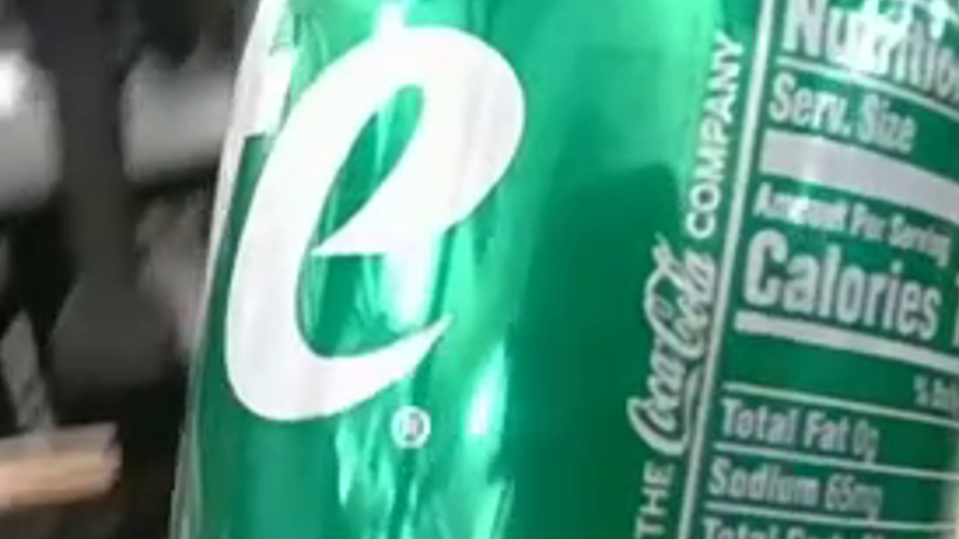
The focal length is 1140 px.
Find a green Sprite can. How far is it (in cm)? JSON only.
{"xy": [617, 162], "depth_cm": 7.1}
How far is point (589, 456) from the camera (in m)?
0.07
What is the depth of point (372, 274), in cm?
7.4
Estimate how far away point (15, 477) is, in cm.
75.8
